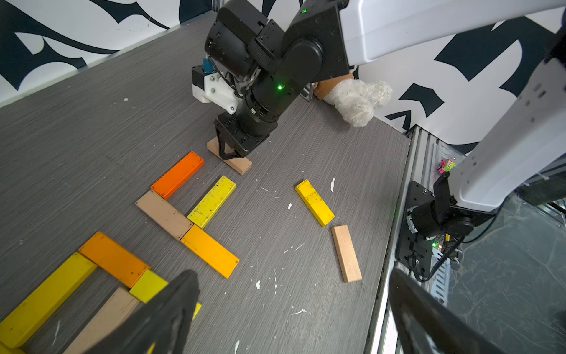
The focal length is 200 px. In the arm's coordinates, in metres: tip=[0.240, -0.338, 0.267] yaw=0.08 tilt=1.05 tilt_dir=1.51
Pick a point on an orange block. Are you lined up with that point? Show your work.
Orange block: pixel (187, 166)
Spot straight below the gripper: (247, 297)
Gap right in the picture ~ -0.130 m
Gap up in the picture ~ 0.190 m
Picture right, in the arm's axes = (cos(yaw), sin(yaw)) = (cos(0.08), sin(0.08)) = (0.997, 0.080)
Picture up, in the arm's axes = (-sin(yaw), cos(yaw)) = (-0.080, 0.997)
Move = gap right * picture right + gap up * picture up = -0.130 * (0.997, 0.080) + 0.190 * (-0.080, 0.997) = (-0.145, 0.179) m
Target = tip + move = (0.240, -0.338) + (-0.145, 0.179) = (0.095, -0.159) m
Length of the move = sqrt((-0.145)**2 + 0.179**2) = 0.230 m
Lined up (within 0.02 m)? 0.230 >= 0.02, so no
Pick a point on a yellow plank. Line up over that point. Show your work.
Yellow plank: pixel (207, 208)
Spot straight below the gripper: (247, 297)
Gap right in the picture ~ -0.082 m
Gap up in the picture ~ 0.120 m
Picture right, in the arm's axes = (cos(yaw), sin(yaw)) = (cos(0.08), sin(0.08)) = (0.997, 0.080)
Picture up, in the arm's axes = (-sin(yaw), cos(yaw)) = (-0.080, 0.997)
Move = gap right * picture right + gap up * picture up = -0.082 * (0.997, 0.080) + 0.120 * (-0.080, 0.997) = (-0.091, 0.113) m
Target = tip + move = (0.240, -0.338) + (-0.091, 0.113) = (0.149, -0.225) m
Length of the move = sqrt((-0.091)**2 + 0.113**2) = 0.145 m
Lined up already (within 0.02 m)? 0.145 >= 0.02, so no
